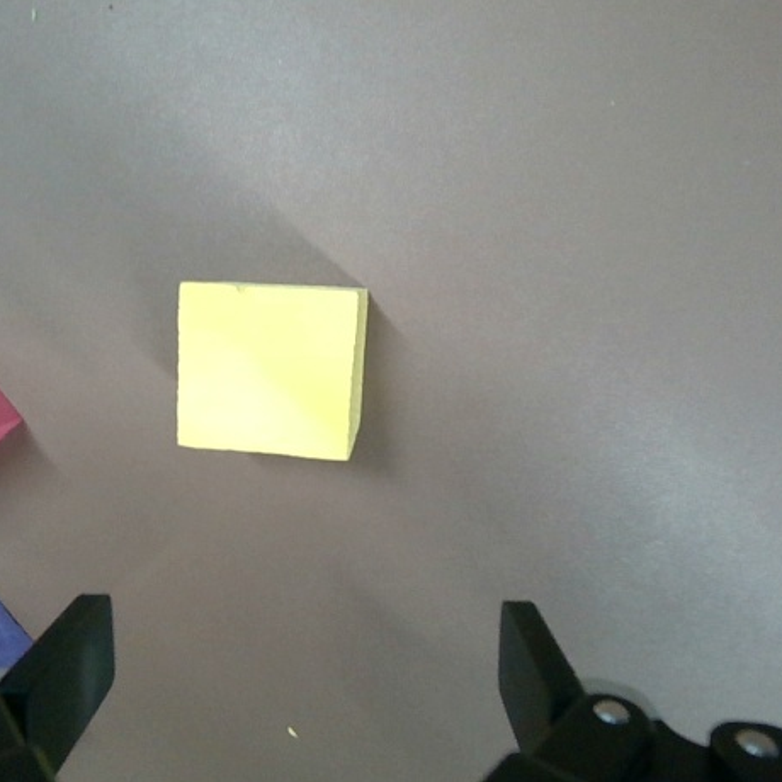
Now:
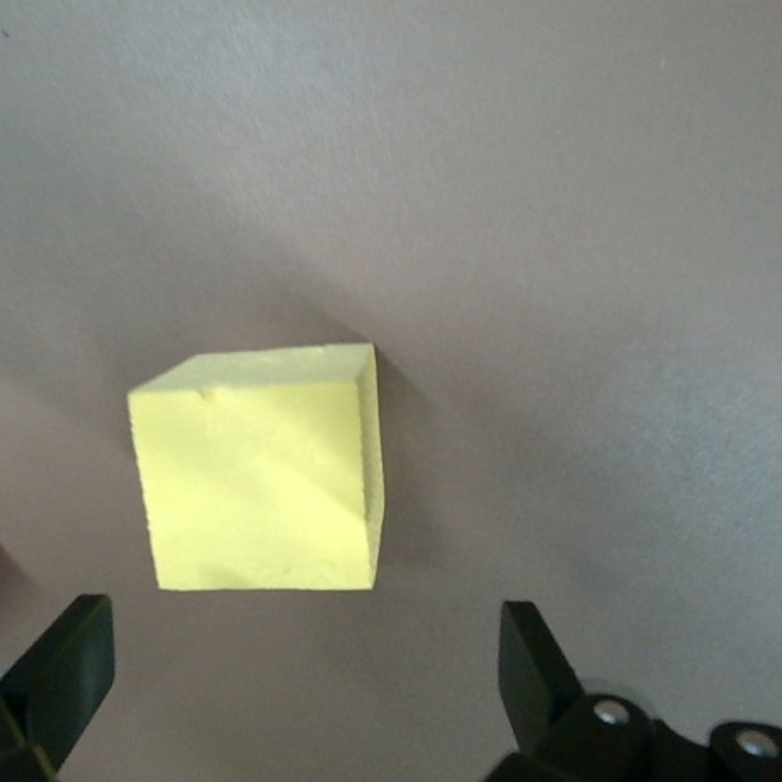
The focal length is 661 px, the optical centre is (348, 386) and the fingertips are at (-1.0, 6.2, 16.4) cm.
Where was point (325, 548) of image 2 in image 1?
[315, 424]
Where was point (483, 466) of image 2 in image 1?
[445, 401]
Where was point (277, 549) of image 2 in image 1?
[277, 423]
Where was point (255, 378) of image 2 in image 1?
[279, 287]
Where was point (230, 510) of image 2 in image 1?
[245, 385]
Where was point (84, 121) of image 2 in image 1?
[161, 84]
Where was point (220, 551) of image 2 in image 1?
[231, 418]
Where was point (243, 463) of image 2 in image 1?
[262, 350]
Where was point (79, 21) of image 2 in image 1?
[171, 6]
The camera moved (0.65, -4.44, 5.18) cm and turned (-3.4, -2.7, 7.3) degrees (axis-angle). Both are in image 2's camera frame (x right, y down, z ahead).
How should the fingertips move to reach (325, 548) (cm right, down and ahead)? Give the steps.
Same point in image 1: (315, 424)
Lens distortion: small
With the camera's turn undone = (315, 424) rotated by (3.4, 2.7, -7.3) degrees = (349, 387)
Shift in y = 387 − 548 = -161 px
Pixels from centre = 387 − 386 = 1 px
Depth = (focal length × move down − pixels from centre × move ahead) / shift = (661 × (-4.44) − 1 × 5.18) / (-161) = (-2934.84 − 5.18) / (-161) = -2940.02 / (-161) = 18.3 cm
Right of the camera = (x − centre x) × depth / focal length = (325 − 348) × 18.3 / 661 = -0.6 cm
Down from the camera = (y − centre y) × depth / focal length = (548 − 386) × 18.3 / 661 = 4.5 cm
Offset = (right, down, depth) − fingertips = (-0.6, 4.5, 18.3) − (-1.0, 6.2, 16.4) = (0.4, -1.7, 1.9) cm
Would the fingertips close on that exact spot? no
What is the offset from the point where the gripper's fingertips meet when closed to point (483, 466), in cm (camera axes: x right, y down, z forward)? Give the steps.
Same point in image 1: (445, 401)
Lens distortion: small
With the camera's turn undone = (445, 401) rotated by (3.4, 2.7, -7.3) degrees = (476, 347)
Shift in y = 347 − 466 = -119 px
Pixels from centre = 347 − 386 = -39 px
Depth = (focal length × move down − pixels from centre × move ahead) / shift = (661 × (-4.44) − (-39) × 5.18) / (-119) = (-2934.84 − (-202.02)) / (-119) = -2732.82 / (-119) = 23.0 cm
Right of the camera = (x − centre x) × depth / focal length = (483 − 348) × 23.0 / 661 = 4.7 cm
Down from the camera = (y − centre y) × depth / focal length = (466 − 386) × 23.0 / 661 = 2.8 cm
Offset = (right, down, depth) − fingertips = (4.7, 2.8, 23.0) − (-1.0, 6.2, 16.4) = (5.7, -3.4, 6.6) cm
Would the fingertips close on that exact spot? no
